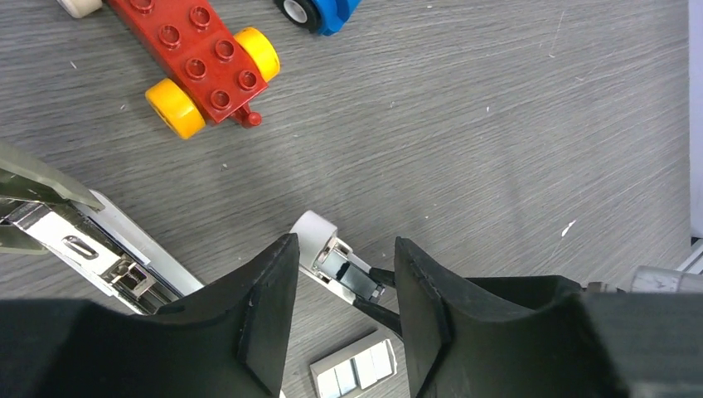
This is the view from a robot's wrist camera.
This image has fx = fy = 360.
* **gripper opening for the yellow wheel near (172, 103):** 15 mm.
